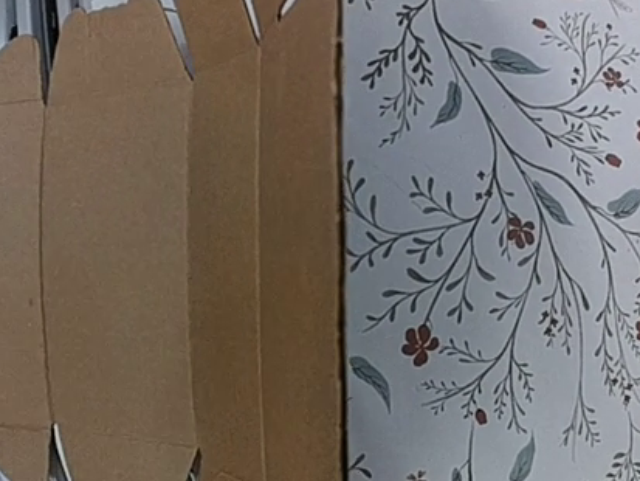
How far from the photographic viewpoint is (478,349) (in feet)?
0.798

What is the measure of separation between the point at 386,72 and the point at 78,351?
0.211 meters

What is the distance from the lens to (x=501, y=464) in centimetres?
23.8

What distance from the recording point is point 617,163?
245 millimetres

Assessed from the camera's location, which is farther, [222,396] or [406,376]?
[406,376]

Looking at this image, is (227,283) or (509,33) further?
(509,33)

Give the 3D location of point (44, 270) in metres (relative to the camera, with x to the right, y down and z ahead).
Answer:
(-0.144, 0.015, 0.250)

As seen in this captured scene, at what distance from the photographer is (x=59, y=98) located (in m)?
0.254

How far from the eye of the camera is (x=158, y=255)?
0.244 metres

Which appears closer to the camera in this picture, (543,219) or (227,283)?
(227,283)

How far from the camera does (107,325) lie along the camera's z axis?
9.68 inches

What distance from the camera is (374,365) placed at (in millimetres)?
246

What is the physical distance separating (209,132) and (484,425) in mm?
191

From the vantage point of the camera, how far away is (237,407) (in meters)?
0.215

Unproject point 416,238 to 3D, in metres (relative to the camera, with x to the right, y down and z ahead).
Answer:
(0.046, -0.001, 0.249)

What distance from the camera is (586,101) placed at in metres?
0.248

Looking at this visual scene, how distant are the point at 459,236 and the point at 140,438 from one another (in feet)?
0.614

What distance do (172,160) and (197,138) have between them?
1.7 cm

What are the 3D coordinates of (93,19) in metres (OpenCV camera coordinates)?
(-0.125, -0.122, 0.256)

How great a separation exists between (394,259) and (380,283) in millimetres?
13

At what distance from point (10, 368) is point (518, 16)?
335 mm
